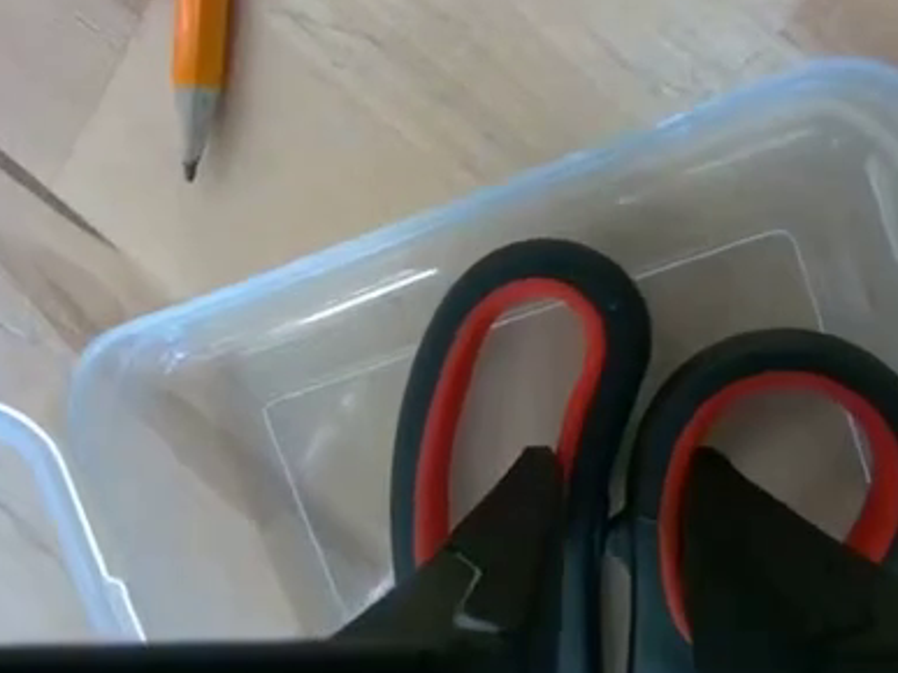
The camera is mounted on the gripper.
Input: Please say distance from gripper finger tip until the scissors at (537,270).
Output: about 3.3 centimetres
